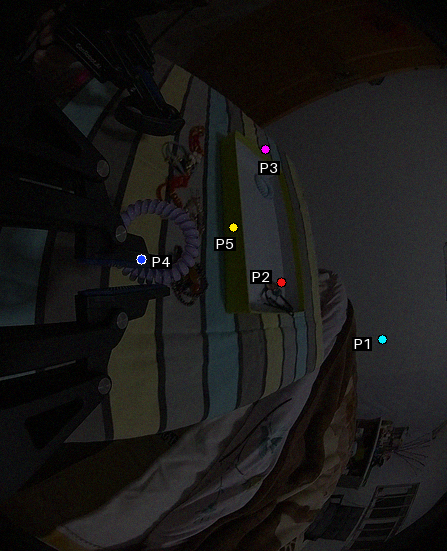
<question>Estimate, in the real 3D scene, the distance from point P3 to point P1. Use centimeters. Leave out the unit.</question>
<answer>158.8</answer>
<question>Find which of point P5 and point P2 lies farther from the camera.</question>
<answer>point P2</answer>
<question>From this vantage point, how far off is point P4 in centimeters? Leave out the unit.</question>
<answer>9.0</answer>
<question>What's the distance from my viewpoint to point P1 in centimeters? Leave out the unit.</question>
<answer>118.8</answer>
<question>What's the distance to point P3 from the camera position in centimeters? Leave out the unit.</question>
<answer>43.7</answer>
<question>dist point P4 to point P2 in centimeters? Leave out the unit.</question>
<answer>28.9</answer>
